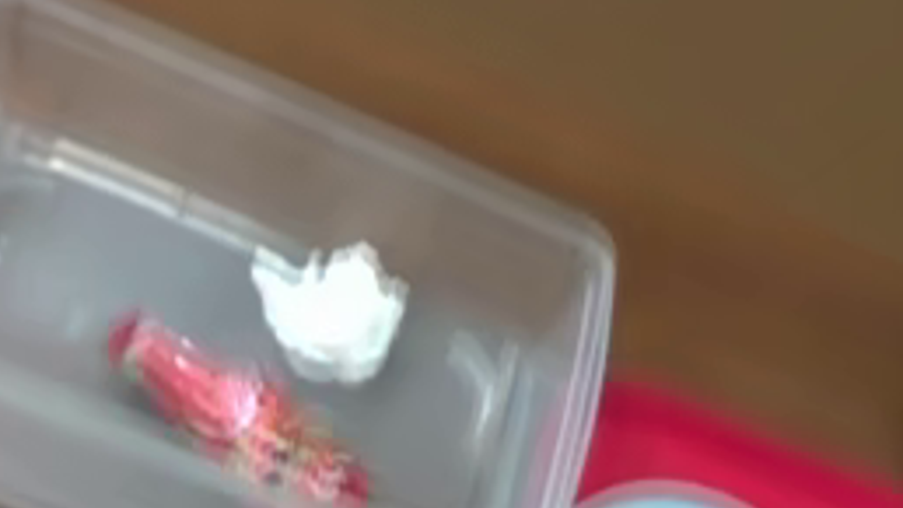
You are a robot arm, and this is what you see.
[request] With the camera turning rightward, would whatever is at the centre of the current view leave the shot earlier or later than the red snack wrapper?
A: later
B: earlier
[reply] A: later
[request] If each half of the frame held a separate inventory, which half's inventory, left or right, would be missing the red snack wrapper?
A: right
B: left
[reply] A: right
